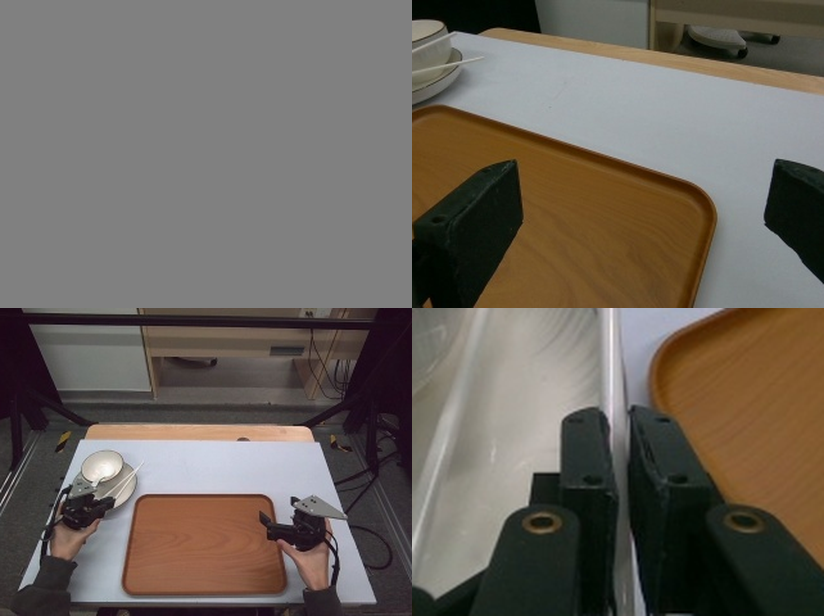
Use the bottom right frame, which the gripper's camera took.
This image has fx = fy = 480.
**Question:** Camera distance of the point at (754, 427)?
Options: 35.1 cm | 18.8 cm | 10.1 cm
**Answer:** 18.8 cm

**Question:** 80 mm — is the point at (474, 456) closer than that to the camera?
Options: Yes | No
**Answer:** No

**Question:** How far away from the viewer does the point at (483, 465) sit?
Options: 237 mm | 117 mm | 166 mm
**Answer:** 166 mm

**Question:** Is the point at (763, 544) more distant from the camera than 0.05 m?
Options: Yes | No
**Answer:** Yes

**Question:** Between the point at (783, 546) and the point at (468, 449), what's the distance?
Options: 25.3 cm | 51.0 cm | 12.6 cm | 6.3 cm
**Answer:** 12.6 cm

